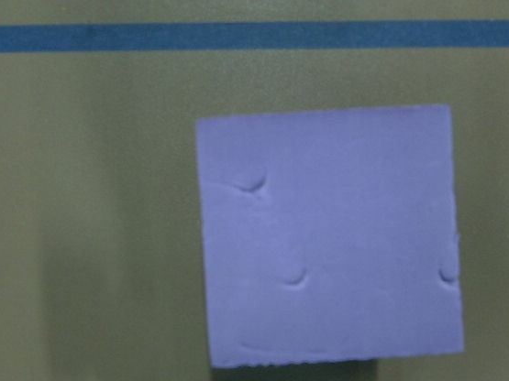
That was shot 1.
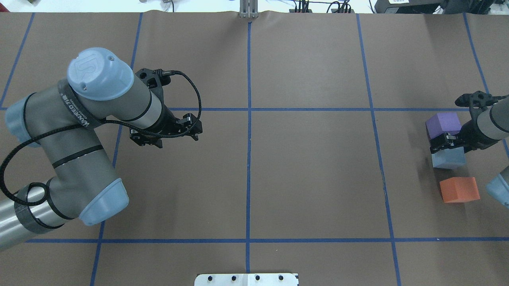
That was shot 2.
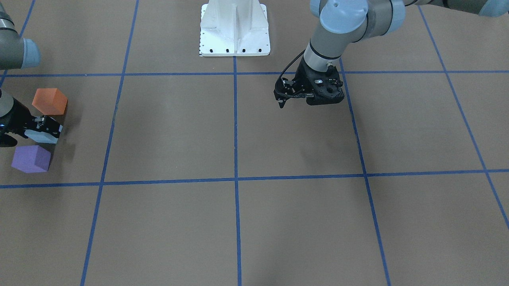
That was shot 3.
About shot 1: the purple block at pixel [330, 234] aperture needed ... 0.06 metres.
